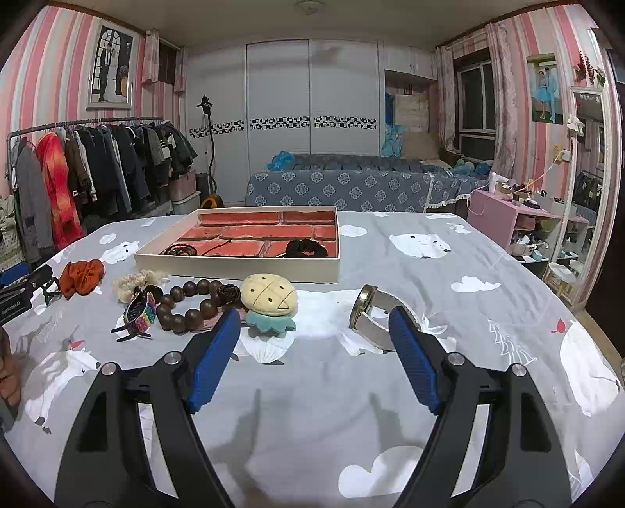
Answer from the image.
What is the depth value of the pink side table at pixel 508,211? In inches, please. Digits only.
46.2
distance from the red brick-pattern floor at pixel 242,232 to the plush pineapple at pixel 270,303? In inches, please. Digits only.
11.1
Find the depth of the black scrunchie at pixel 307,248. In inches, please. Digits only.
15.2
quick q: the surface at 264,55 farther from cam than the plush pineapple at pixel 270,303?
yes
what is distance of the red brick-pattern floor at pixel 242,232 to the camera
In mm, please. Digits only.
479
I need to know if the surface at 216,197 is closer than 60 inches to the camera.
no
